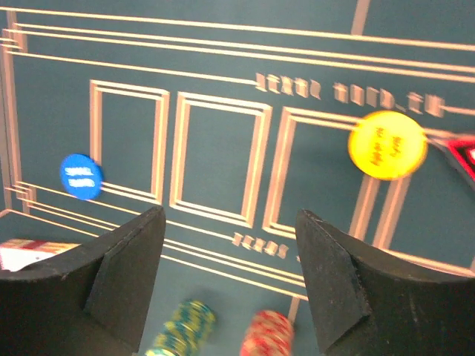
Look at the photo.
**If someone at the camera is told to take the rightmost of the two, which do they pick, the yellow-orange big-blind disc seen at (x=387, y=142) or the round blue button disc seen at (x=82, y=176)?**
the yellow-orange big-blind disc

**For the shortest reach from an image edge to the yellow-orange big-blind disc seen at (x=387, y=142), should the arm enter from the right or left edge?**
right

**For the round blue button disc seen at (x=82, y=176) to switch to the other side of the gripper, must it move left or right in the camera's view?**
right

